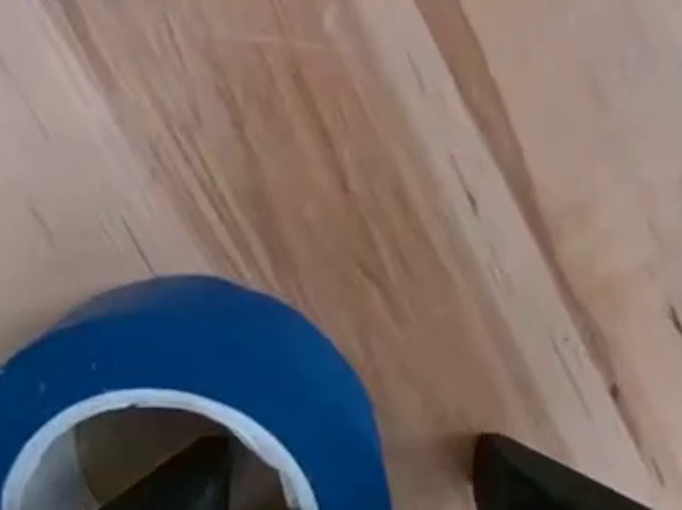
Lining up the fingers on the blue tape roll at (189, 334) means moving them 2.4 centimetres left and 2.8 centimetres up.
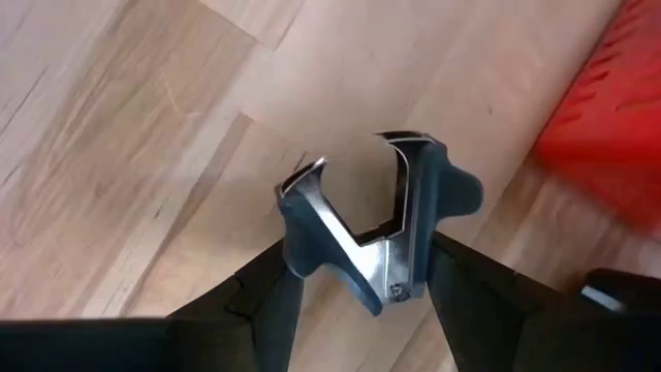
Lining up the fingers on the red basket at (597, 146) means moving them 5.5 centimetres right and 3.6 centimetres up.
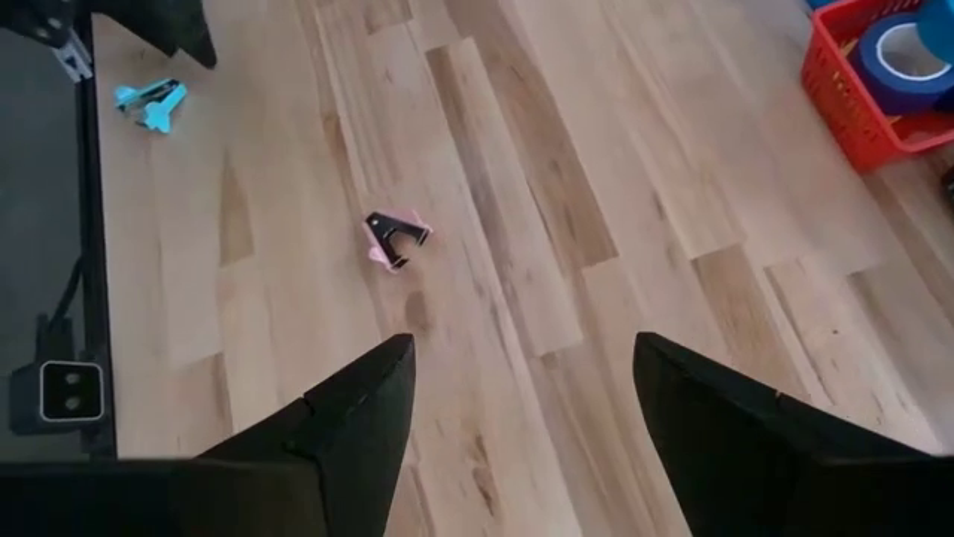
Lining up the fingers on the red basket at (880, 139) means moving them 23.4 centimetres right and 2.7 centimetres up.
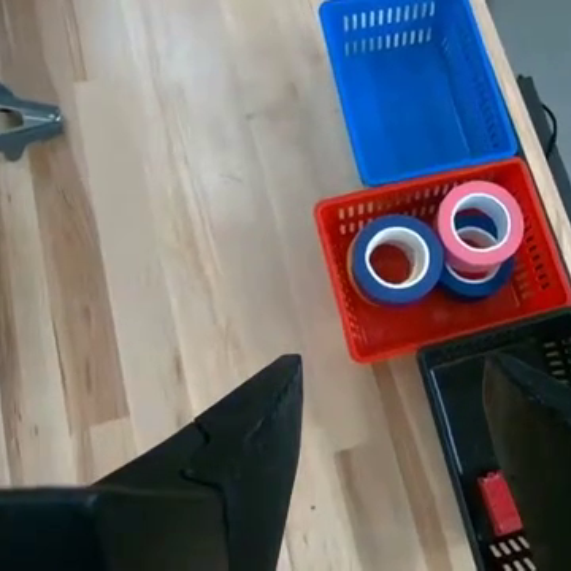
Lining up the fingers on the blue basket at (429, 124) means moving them 5.3 centimetres right and 3.2 centimetres up.
